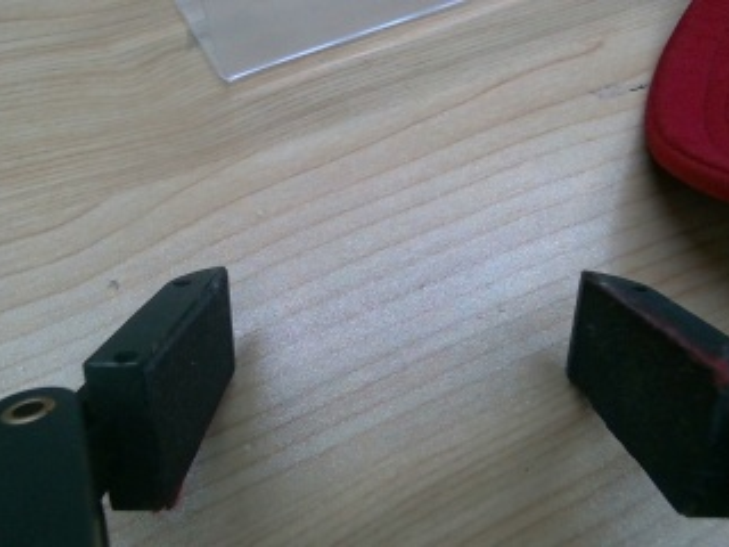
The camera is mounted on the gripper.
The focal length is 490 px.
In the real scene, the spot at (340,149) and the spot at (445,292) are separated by 5 centimeters, point to point.
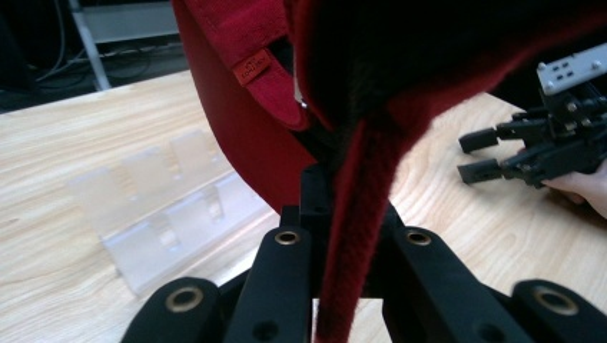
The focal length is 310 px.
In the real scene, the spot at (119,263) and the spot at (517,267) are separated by 32 centimeters, point to point.
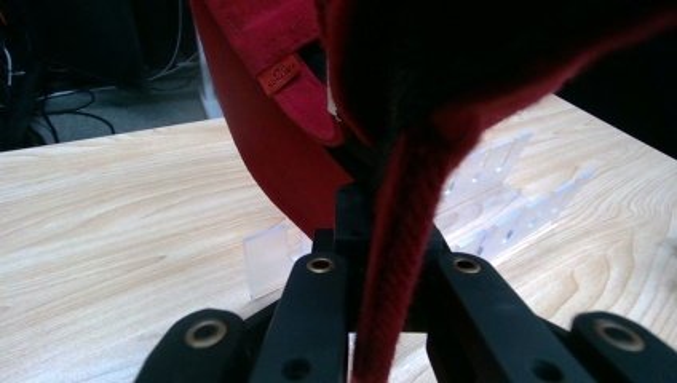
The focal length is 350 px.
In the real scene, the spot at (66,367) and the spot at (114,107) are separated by 157 centimeters, point to point.
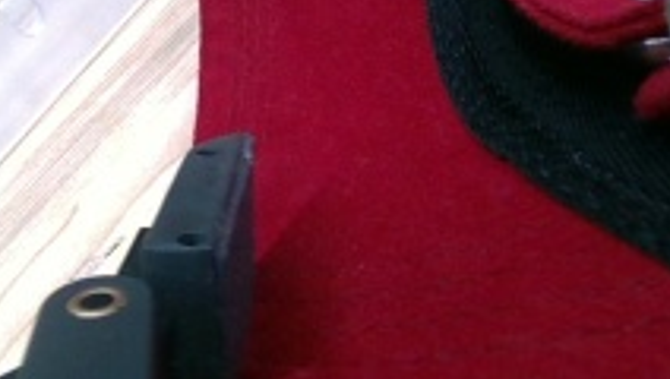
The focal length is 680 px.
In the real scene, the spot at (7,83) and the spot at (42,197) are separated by 4 centimeters, point to point.
